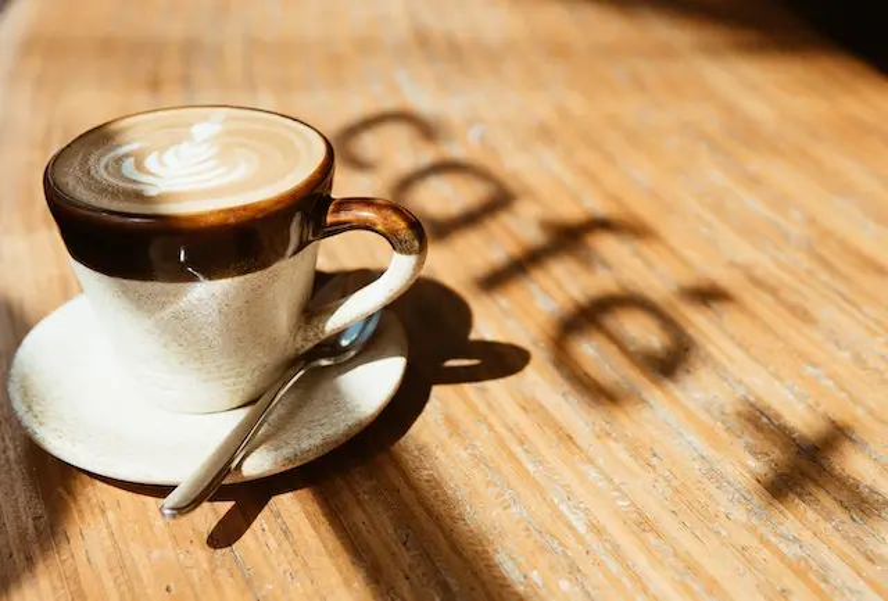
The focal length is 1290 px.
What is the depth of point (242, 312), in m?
0.420
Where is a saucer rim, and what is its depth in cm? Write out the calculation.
Location: (237, 471)
Endpoints: (15, 415), (390, 401)
Apparent size = √((390 − 15)² + (415 − 401)²) = 375 px
Physical size ≈ 12.3 cm
Distance = focal length × physical size ÷ apparent size = 1290 × 12.3 ÷ 375 = 42.3 cm
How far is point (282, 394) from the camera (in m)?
0.443
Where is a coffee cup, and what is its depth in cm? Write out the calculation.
Location: (212, 247)
Endpoints: (46, 200), (398, 294)
Apparent size = √((398 − 46)² + (294 − 200)²) = 364 px
Physical size ≈ 11.9 cm
Distance = focal length × physical size ÷ apparent size = 1290 × 11.9 ÷ 364 = 42.2 cm
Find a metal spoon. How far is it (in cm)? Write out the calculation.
Location: (257, 418)
Endpoints: (163, 515), (376, 312)
Apparent size = √((376 − 163)² + (515 − 312)²) = 294 px
Physical size ≈ 9.4 cm
Distance = focal length × physical size ÷ apparent size = 1290 × 9.4 ÷ 294 = 41.2 cm
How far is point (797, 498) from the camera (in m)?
0.428
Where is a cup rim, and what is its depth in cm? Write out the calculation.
Location: (188, 217)
Endpoints: (46, 195), (332, 170)
Apparent size = √((332 − 46)² + (195 − 170)²) = 287 px
Physical size ≈ 8.8 cm
Distance = focal length × physical size ÷ apparent size = 1290 × 8.8 ÷ 287 = 39.6 cm
